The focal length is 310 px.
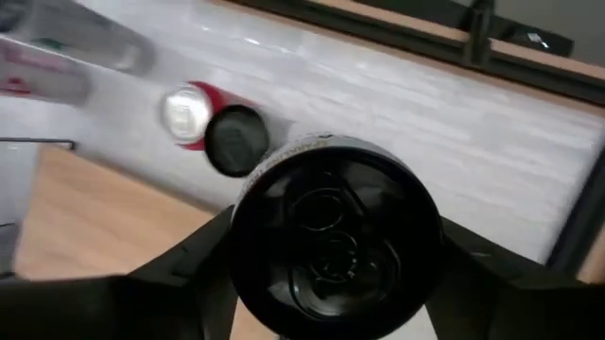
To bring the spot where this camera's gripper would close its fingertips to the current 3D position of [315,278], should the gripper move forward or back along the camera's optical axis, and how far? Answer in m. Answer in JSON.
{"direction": "back", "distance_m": 0.025}

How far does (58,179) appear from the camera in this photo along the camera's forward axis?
0.411 metres

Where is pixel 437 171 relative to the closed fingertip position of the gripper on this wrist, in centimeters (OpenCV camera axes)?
(13.9, -1.6, 23.4)

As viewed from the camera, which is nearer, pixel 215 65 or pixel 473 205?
pixel 473 205

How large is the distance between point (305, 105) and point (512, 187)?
0.807 feet

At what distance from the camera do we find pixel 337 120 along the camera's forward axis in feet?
1.196

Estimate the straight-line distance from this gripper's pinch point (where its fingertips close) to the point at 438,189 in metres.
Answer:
0.274

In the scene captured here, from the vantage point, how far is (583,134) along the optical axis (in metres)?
0.306

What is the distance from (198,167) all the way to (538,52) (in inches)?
15.84

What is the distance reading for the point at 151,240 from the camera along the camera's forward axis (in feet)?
1.258

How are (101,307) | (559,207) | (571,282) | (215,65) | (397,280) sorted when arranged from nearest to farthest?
(101,307), (571,282), (397,280), (559,207), (215,65)

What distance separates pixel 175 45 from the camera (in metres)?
0.407

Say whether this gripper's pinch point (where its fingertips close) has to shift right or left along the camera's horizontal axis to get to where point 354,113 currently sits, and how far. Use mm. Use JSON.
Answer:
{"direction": "right", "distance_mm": 48}

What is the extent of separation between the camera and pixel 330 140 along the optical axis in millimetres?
86

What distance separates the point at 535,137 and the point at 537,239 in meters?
0.109

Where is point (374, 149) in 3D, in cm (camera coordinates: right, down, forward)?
(1.9, -0.5, 8.3)

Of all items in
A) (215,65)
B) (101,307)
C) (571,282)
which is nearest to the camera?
(101,307)

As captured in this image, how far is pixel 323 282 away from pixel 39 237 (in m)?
0.512

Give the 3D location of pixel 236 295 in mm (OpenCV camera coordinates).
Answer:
(-19, 35, 86)

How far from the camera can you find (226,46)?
39.1 centimetres

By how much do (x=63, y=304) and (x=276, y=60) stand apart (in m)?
0.373

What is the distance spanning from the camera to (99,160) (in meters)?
0.450

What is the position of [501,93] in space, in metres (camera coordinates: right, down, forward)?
(0.208, -0.080, 0.321)

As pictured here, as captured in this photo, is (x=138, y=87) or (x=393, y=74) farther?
(x=138, y=87)

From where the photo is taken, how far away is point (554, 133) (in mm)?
312

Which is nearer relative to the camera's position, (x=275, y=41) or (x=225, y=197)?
(x=275, y=41)

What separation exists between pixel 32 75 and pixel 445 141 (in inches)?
19.31
